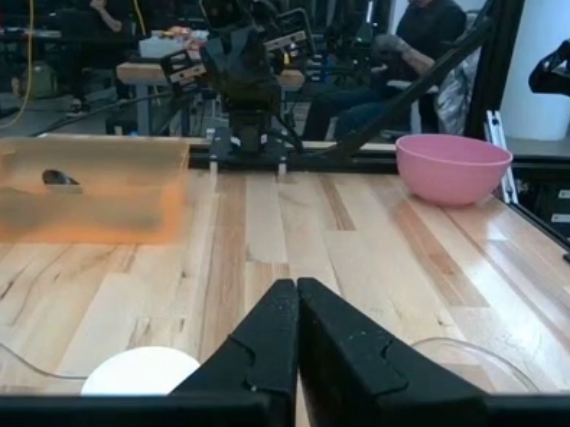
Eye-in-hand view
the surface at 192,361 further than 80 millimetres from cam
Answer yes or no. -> Yes.
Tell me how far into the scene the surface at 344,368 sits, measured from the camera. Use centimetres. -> 6.8 centimetres.
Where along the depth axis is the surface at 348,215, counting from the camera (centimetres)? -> 60.4 centimetres.
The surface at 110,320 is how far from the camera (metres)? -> 0.374 metres.
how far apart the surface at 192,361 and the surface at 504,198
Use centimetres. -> 62.4 centimetres.
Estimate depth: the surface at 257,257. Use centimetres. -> 48.8 centimetres.
